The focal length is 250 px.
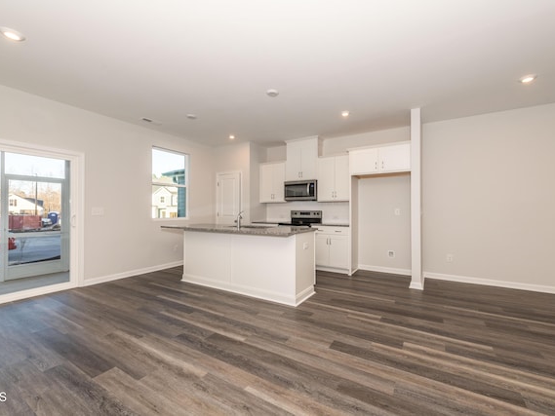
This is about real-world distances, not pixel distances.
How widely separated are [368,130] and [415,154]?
1.27m

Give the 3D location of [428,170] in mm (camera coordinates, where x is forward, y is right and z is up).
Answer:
(4439, 2731, 667)

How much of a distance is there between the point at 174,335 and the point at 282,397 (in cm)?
133

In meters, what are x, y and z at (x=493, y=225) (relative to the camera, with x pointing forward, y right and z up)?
(3.94, 3.49, -0.28)

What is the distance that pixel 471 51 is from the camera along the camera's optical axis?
7.87 ft

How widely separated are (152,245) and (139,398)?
377 cm

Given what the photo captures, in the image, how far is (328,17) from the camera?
205 centimetres

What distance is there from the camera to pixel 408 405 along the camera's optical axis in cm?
157

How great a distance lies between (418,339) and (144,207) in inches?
191

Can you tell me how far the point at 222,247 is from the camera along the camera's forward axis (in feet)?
12.8

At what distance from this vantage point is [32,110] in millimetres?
3648

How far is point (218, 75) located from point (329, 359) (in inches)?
124

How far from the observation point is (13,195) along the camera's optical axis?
3.59m

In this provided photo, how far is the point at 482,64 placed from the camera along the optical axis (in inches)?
103

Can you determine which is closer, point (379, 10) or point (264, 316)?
point (379, 10)

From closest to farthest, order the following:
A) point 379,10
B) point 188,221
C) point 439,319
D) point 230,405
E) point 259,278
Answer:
1. point 230,405
2. point 379,10
3. point 439,319
4. point 259,278
5. point 188,221

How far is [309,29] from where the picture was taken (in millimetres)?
2199

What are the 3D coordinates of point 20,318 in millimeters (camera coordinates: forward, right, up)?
(2943, -2863, -1235)

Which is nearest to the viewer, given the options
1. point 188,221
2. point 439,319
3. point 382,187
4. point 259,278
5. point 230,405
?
point 230,405

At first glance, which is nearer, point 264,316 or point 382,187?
point 264,316

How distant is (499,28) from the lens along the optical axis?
2.10m

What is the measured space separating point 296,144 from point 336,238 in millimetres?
2260

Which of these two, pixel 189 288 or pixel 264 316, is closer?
pixel 264 316
